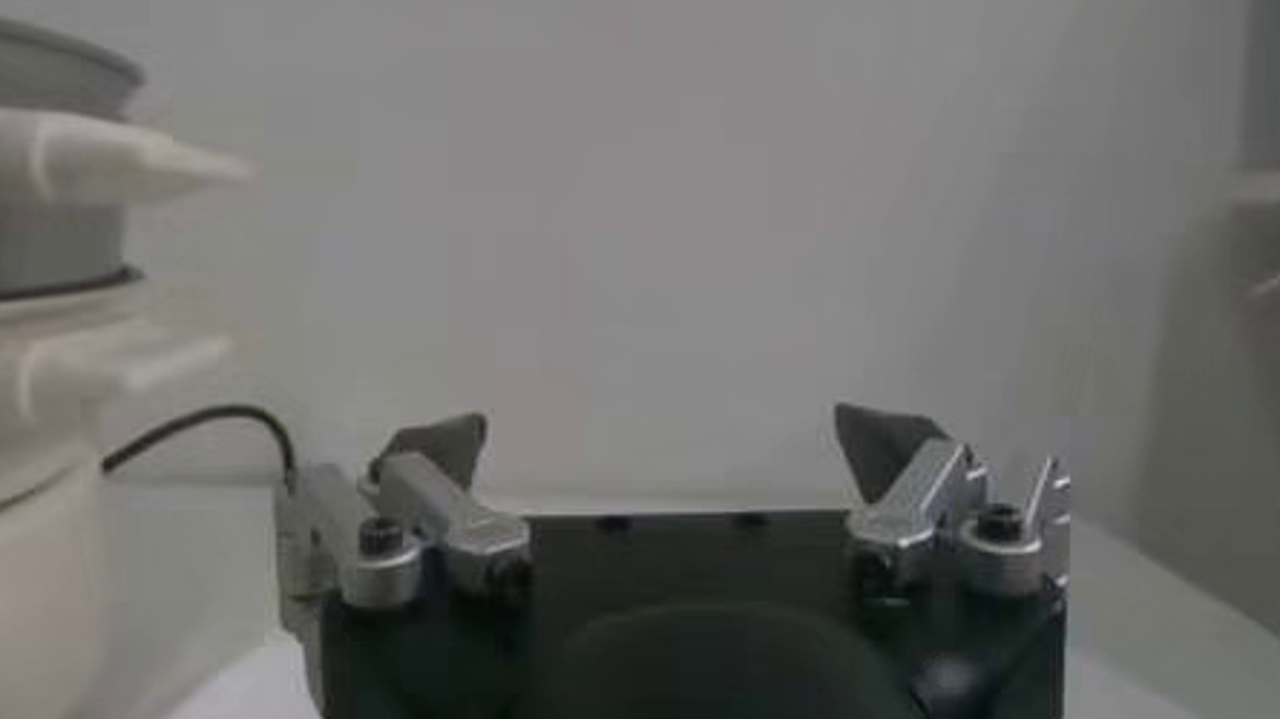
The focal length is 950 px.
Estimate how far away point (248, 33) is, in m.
0.580
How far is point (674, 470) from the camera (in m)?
0.635
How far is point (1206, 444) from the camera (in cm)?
68.7
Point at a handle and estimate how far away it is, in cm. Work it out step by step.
Location: (41, 156)
Opposite edges: (104, 122), (104, 205)
Size in pixels = 205 - 122 = 83 px
Actual size ≈ 2.3 cm
Depth = focal length * actual size / size in pixels = 950 * 2.3 / 83 = 26.3 cm
